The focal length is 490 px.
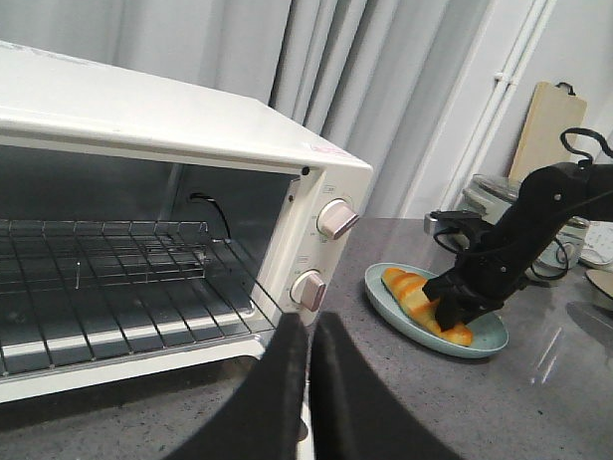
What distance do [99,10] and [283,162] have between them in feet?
1.140

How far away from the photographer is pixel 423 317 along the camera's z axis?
0.590m

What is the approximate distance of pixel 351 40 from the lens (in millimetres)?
716

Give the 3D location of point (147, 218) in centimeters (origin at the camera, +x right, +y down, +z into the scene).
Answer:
(-17.3, -1.3, 53.7)

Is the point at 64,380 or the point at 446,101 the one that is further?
the point at 446,101

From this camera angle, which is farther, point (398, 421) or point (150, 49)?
point (150, 49)

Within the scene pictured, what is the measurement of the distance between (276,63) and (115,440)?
502mm

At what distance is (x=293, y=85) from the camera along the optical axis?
0.692m

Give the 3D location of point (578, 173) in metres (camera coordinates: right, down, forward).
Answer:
(0.258, -0.054, 0.465)

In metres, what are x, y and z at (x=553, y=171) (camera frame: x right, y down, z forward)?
(0.240, -0.057, 0.476)

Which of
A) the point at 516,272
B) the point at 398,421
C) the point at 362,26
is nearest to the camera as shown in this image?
the point at 398,421

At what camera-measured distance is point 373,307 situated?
24.32 inches

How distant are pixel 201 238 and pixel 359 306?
0.211m

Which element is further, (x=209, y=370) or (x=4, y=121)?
(x=209, y=370)

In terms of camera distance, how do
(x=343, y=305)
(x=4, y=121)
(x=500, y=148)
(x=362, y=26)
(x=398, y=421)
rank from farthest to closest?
(x=500, y=148) > (x=362, y=26) > (x=343, y=305) > (x=4, y=121) > (x=398, y=421)

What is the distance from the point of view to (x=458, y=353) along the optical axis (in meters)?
0.556

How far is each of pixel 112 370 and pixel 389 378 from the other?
264mm

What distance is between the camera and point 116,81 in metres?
0.417

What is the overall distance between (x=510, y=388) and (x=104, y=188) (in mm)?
476

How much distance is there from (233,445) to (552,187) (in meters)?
0.486

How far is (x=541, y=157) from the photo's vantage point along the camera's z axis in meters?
1.068

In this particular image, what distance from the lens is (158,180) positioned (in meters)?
0.525

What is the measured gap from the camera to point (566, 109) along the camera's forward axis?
105.2 cm
